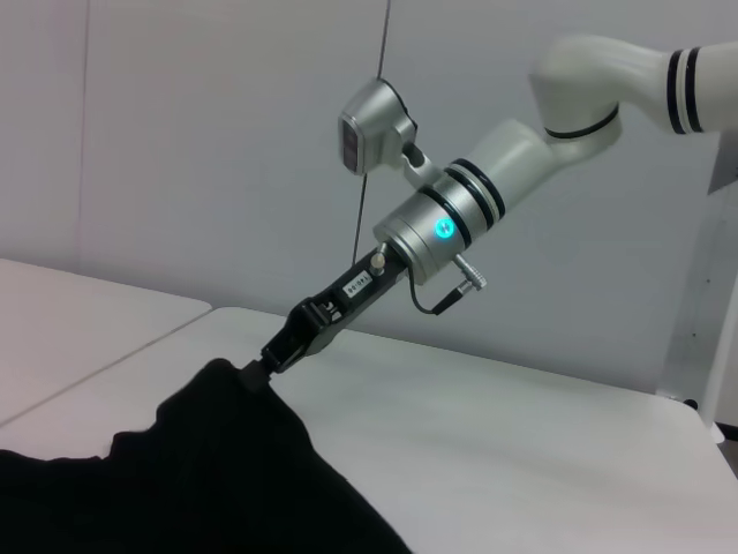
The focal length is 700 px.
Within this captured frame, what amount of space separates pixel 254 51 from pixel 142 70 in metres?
0.15

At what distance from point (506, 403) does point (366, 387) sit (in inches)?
5.76

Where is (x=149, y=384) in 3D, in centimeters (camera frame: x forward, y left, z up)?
(64.5, 19.3, -9.5)

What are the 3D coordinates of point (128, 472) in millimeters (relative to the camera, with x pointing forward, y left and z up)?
(472, 155, -128)

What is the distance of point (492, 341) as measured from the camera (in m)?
0.87

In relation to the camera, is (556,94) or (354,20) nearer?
(556,94)

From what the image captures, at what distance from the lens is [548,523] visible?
513 millimetres

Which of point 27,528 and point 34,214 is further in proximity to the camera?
point 34,214

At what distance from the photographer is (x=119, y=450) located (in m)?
0.49

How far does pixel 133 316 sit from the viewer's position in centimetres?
81.4

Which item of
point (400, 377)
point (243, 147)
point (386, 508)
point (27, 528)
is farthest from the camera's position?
point (243, 147)

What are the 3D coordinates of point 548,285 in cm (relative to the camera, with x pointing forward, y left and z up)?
(84.0, -22.3, -0.5)

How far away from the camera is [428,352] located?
0.85m

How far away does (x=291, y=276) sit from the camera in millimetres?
905

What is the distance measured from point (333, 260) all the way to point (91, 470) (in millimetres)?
470

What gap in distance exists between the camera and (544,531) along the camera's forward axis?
50.2 cm

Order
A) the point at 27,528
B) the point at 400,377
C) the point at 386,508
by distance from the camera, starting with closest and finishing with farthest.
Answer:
the point at 27,528 < the point at 386,508 < the point at 400,377

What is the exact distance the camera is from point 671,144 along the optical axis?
784 mm

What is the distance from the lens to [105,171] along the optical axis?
0.91 meters

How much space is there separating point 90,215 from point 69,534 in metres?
0.60

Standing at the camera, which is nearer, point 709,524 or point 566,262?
point 709,524

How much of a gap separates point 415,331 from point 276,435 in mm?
406

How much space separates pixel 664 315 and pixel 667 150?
7.45 inches
